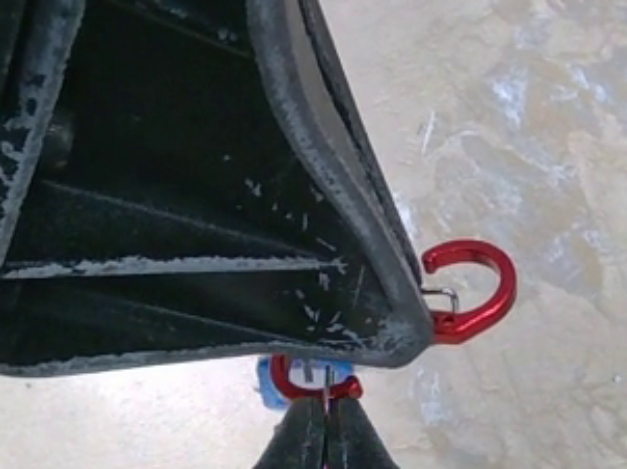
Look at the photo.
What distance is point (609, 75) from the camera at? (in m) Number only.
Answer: 0.350
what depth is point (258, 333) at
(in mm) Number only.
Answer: 135
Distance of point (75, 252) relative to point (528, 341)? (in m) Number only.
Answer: 0.235
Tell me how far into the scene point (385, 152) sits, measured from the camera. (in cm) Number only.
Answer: 33.4
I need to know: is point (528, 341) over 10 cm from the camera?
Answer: Yes.
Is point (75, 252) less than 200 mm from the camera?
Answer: Yes.
